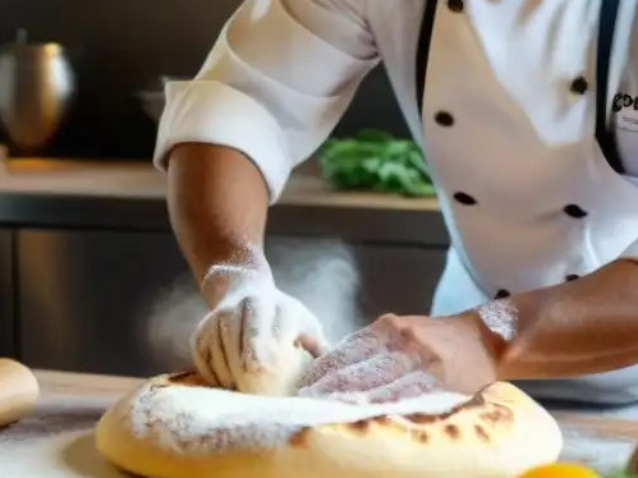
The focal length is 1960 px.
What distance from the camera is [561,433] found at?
1869 millimetres

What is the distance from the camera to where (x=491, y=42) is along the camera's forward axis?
221 cm

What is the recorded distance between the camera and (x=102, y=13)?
4.06m

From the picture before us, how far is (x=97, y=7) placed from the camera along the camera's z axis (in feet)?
13.3

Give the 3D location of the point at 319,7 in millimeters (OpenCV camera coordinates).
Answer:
(0, -271, 2287)

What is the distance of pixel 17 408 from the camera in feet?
6.23

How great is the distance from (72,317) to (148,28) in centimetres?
80

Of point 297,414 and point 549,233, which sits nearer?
point 297,414

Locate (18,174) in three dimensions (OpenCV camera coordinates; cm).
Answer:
(-57, -12, 372)

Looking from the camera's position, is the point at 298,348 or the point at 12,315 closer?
the point at 298,348

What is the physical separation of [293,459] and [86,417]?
0.37m

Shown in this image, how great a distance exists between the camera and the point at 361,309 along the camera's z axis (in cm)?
330

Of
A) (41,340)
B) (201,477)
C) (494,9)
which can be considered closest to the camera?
(201,477)

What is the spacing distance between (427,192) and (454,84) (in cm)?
104

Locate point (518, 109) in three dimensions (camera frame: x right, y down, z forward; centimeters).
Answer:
(23, -15, 223)

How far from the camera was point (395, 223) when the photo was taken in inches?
127

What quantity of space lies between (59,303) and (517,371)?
1.72 m

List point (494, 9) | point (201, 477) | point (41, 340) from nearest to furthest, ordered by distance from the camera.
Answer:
1. point (201, 477)
2. point (494, 9)
3. point (41, 340)

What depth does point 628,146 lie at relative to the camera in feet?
7.22

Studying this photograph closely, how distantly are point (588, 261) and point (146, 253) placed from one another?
1.24 meters

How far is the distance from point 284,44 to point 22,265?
4.43 ft

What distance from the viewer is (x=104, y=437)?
1.76 meters

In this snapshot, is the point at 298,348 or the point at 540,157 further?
the point at 540,157
